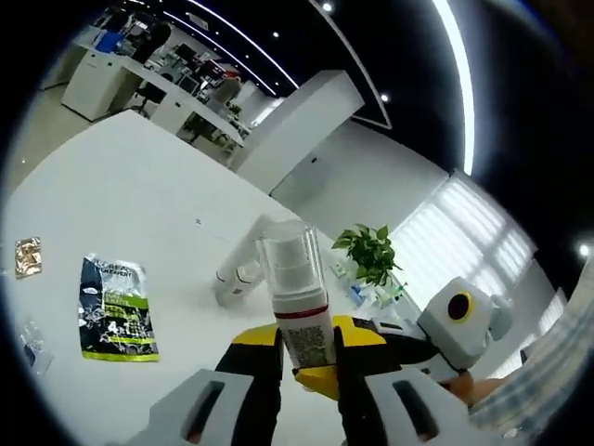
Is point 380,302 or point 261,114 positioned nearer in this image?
point 380,302

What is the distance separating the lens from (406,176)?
8.115ft

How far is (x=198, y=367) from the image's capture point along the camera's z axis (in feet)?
0.649

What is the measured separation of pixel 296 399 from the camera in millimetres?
267

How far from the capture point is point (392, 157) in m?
2.703

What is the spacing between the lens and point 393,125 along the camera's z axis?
2.737m

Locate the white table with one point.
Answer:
[121,177]

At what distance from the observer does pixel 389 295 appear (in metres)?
1.191

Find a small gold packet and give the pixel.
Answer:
(26, 257)

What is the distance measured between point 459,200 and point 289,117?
2527 mm

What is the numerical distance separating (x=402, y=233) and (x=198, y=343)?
8.203 feet

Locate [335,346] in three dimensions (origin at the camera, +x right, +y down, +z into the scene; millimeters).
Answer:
(16, 60, 93)

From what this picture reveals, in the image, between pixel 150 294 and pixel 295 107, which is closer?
pixel 150 294

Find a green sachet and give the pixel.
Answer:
(116,311)

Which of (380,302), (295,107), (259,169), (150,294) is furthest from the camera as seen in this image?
(259,169)

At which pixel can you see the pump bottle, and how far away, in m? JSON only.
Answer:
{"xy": [295, 297], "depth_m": 0.087}

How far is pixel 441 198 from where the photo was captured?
2.104 m

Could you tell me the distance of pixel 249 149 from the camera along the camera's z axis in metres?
2.557

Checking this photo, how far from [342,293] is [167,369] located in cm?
82.6

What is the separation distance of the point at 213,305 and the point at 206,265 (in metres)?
0.096

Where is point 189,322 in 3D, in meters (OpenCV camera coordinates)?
(-0.181, 0.137, 0.245)
